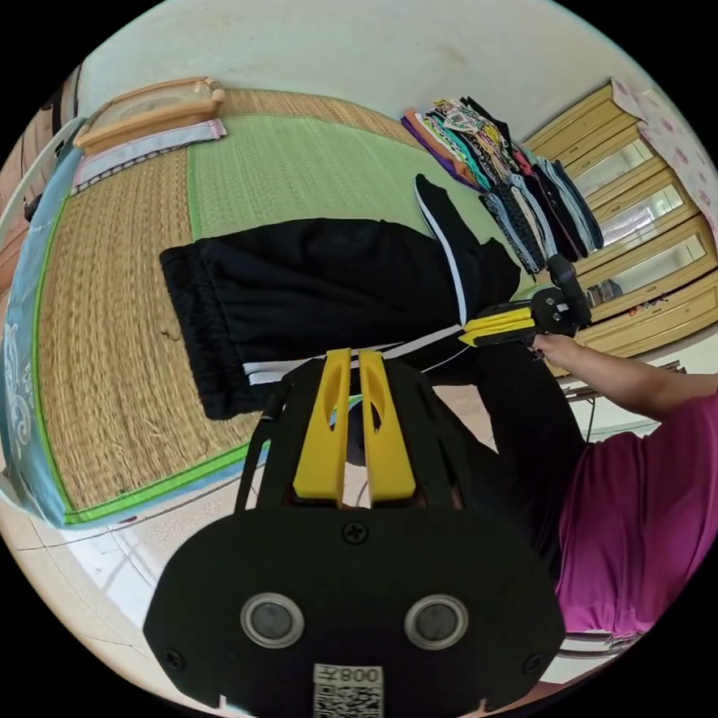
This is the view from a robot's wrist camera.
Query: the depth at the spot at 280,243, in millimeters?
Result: about 283 mm
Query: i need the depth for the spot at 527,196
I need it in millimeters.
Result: about 761 mm
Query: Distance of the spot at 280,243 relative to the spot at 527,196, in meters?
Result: about 1.231 m
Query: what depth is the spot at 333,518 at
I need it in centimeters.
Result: about 5.0 cm
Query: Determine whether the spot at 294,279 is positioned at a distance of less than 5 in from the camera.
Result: no
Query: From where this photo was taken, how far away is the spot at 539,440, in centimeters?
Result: about 43.7 cm
